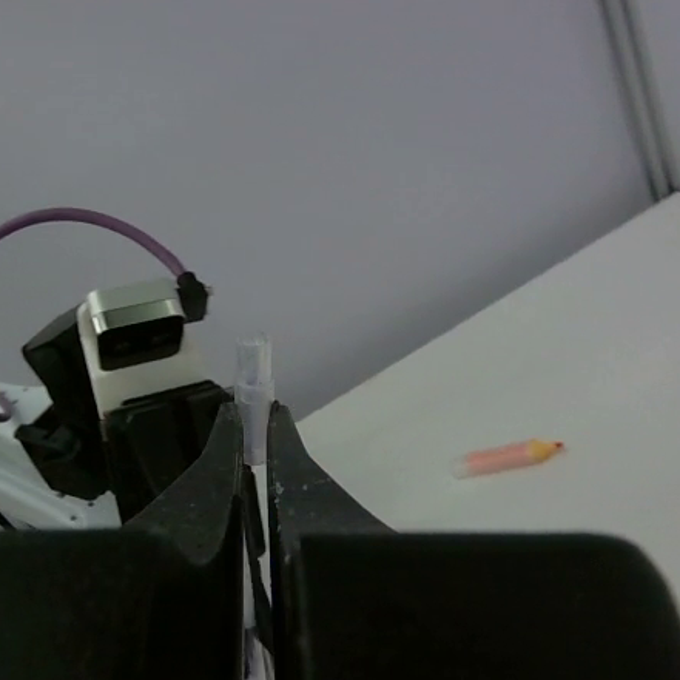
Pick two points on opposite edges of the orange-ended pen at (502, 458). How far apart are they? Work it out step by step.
True size ≈ 9.7 cm
Edge pixels: (456, 468), (563, 446)
Size in pixels = √((563 - 456)² + (468 - 446)²) = 109 px
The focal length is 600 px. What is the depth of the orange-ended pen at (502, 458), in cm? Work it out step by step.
Depth = focal length × true size / size in pixels = 600 × 9.7 / 109 = 53.4 cm
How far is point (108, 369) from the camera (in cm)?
29.4
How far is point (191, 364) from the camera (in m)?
0.31
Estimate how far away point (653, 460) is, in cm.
48.2
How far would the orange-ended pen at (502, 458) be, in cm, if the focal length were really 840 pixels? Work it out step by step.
Depth = focal length × true size / size in pixels = 840 × 9.7 / 109 = 74.8 cm
